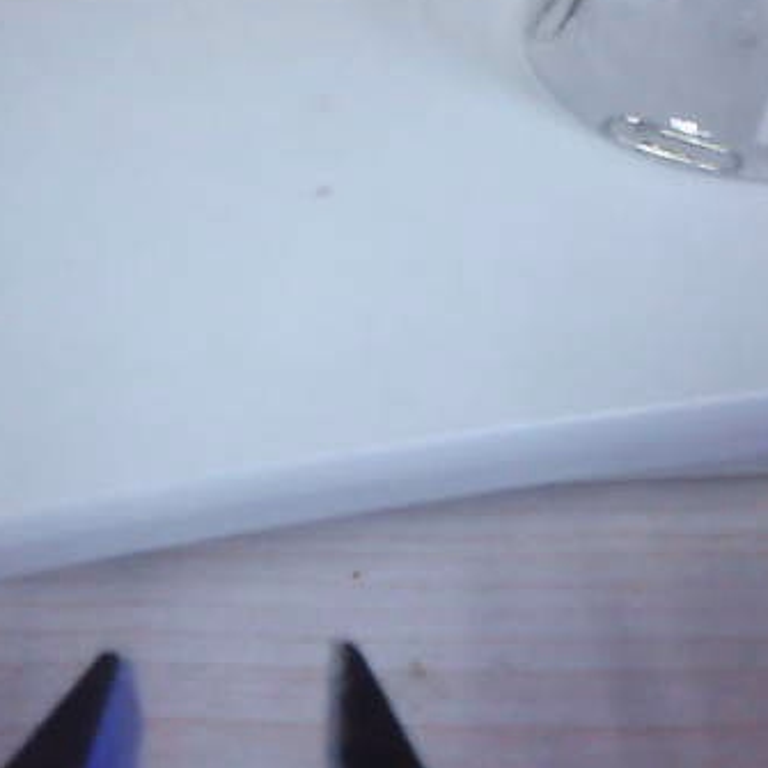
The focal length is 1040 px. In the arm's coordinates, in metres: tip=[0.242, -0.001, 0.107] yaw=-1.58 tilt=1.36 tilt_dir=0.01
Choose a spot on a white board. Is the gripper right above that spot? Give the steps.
White board: pixel (157, 283)
Spot straight below the gripper: below the image
Offset right in the image ~ -0.029 m
Offset up in the image ~ 0.101 m
Image right, in the arm's axes = (cos(yaw), sin(yaw)) = (cos(-1.58), sin(-1.58)) = (-0.009, -1.000)
Image up, in the arm's axes = (-sin(yaw), cos(yaw)) = (1.000, -0.009)
Move = offset right * image right + offset up * image up = -0.029 * (-0.009, -1.000) + 0.101 * (1.000, -0.009) = (0.101, 0.028) m
New position = tip + move = (0.242, -0.001) + (0.101, 0.028) = (0.343, 0.027) m
Distance to move = sqrt(0.101**2 + 0.028**2) = 0.105 m
Lined up (within 0.02 m)? 0.105 >= 0.02, so no
